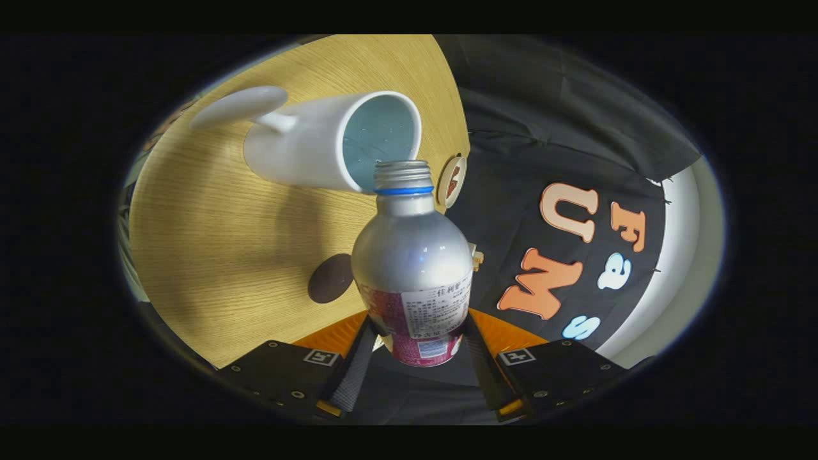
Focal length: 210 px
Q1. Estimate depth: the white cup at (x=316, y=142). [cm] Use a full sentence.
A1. From where the picture was taken, the white cup at (x=316, y=142) is about 7.3 centimeters away.

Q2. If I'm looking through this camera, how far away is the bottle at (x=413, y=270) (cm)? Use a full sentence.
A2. The estimated depth of the bottle at (x=413, y=270) from the camera is 9.2 centimeters.

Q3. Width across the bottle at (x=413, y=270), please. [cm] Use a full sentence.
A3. The breadth of the bottle at (x=413, y=270) is about 6.3 centimeters.

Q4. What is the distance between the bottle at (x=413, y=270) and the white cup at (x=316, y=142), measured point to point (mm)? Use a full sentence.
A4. The distance of the bottle at (x=413, y=270) from the white cup at (x=316, y=142) is about 78 millimeters.

